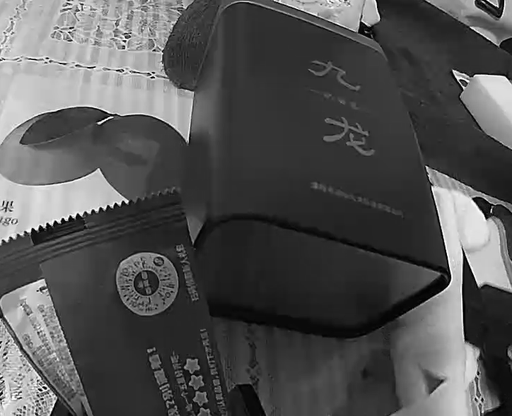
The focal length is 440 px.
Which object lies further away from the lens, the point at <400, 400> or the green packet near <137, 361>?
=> the point at <400, 400>
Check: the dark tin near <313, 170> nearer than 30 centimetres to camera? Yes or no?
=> yes
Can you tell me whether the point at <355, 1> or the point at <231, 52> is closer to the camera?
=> the point at <231, 52>
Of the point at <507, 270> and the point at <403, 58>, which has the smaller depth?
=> the point at <507, 270>
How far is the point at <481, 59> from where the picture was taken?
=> 39.5 centimetres
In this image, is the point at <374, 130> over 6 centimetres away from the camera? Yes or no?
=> yes
